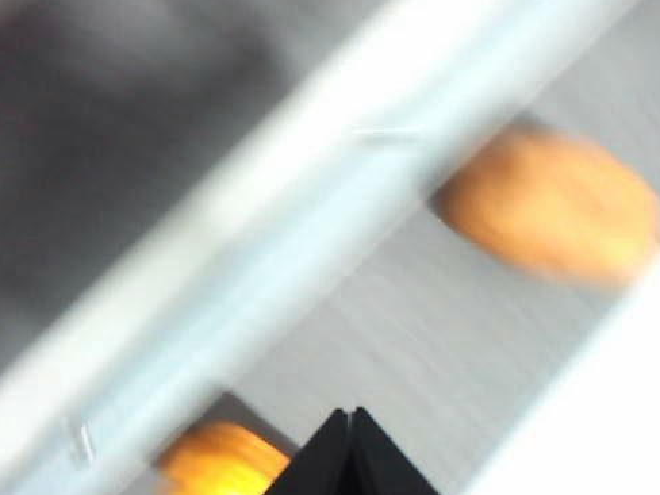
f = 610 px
* **pixel (x=256, y=357) camera range:** 26.6 cm
* **pixel (x=56, y=188) range from camera:** 24.4 cm
* **viewer distance to pixel (x=543, y=171):** 25.0 cm
* **pixel (x=200, y=25) distance from lens:** 25.7 cm
* **pixel (x=16, y=68) ↔ pixel (x=256, y=357) distance:** 14.6 cm
* **pixel (x=557, y=196) distance from viewpoint:** 24.9 cm
